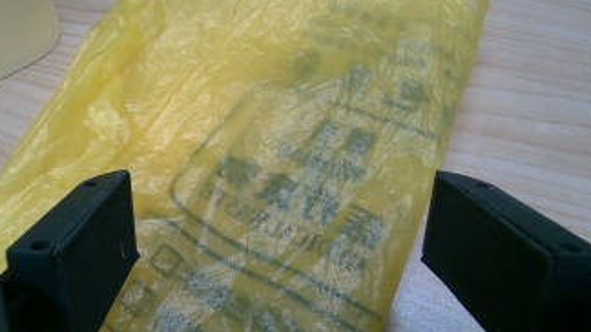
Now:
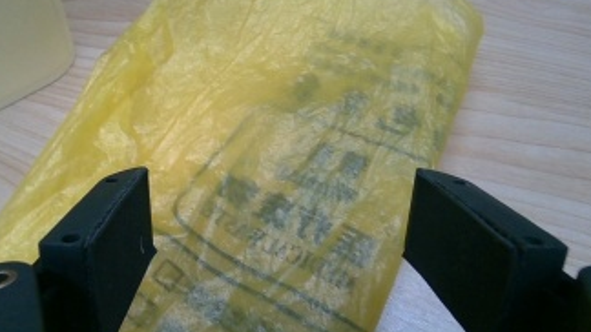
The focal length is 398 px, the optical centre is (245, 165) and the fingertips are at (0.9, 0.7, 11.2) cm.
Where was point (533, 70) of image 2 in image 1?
[539, 46]
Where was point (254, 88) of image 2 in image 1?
[253, 63]
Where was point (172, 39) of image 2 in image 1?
[164, 12]
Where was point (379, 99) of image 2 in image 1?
[385, 74]
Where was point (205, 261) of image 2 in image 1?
[205, 245]
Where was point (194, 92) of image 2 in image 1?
[189, 68]
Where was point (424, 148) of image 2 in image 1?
[433, 124]
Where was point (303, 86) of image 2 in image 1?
[305, 61]
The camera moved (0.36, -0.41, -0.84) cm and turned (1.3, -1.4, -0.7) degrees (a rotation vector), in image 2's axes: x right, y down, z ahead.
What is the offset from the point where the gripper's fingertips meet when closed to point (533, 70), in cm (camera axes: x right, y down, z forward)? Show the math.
In image 1: (539, 46)
Lens distortion: small
Corrected for the turn = (539, 46) rotated by (-1.3, 1.4, 0.7) degrees = (554, 57)
Disparity in x = 554 - 533 = 21 px
Pixels from centre = 554 - 245 = 309 px
Depth = (focal length × move right - pixels from centre × move ahead) / disparity = (398 × 0.36 - 309 × (-0.84)) / 21 = (143.28 - (-259.56)) / 21 = 402.84 / 21 = 19.2 cm
Right of the camera ≈ 14.1 cm
Down from the camera ≈ -4.7 cm
Offset = (right, down, depth) - fingertips = (14.1, -4.7, 19.2) - (0.9, 0.7, 11.2) = (13.2, -5.4, 8.0) cm
Between the fingers? no
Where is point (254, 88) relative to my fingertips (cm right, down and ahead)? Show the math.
In image 1: (253, 63)
Lens distortion: small
Corrected for the turn = (253, 63) rotated by (-1.3, 1.4, 0.7) degrees = (264, 73)
Disparity in y = 73 - 88 = -15 px
Pixels from centre = 73 - 165 = -92 px
Depth = (focal length × move down - pixels from centre × move ahead) / disparity = (398 × (-0.41) - (-92) × (-0.84)) / (-15) = (-163.18 - 77.28) / (-15) = -240.46 / (-15) = 16.0 cm
Right of the camera = (x - centre x) × depth / focal length = (254 - 245) × 16.0 / 398 = 0.4 cm
Down from the camera = (y - centre y) × depth / focal length = (88 - 165) × 16.0 / 398 = -3.1 cm
Offset = (right, down, depth) - fingertips = (0.4, -3.1, 16.0) - (0.9, 0.7, 11.2) = (-0.5, -3.8, 4.8) cm
Between the fingers? no
